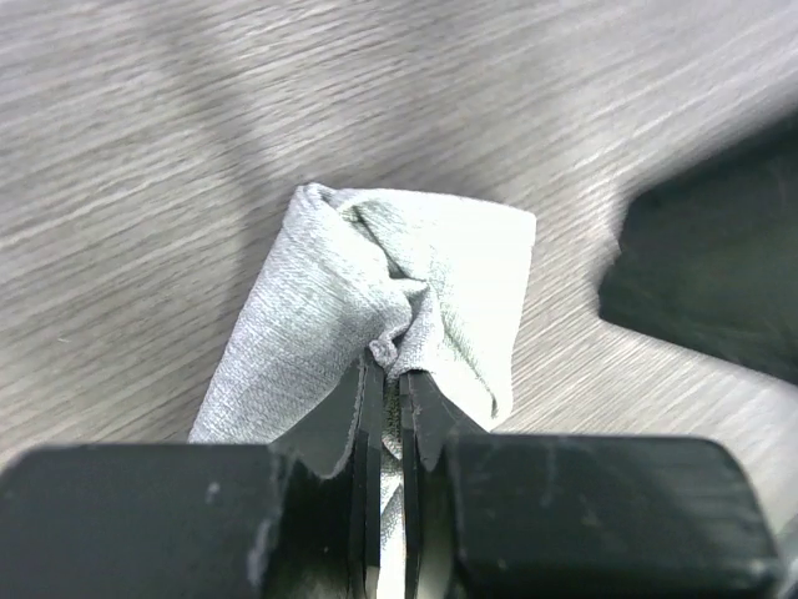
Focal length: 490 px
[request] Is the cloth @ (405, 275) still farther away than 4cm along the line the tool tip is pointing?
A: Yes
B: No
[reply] B
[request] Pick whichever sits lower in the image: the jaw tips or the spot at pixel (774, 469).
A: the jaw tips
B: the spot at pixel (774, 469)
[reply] B
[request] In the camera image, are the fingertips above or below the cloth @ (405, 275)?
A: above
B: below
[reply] B
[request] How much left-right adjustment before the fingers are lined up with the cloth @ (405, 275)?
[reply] Right by 0.5cm
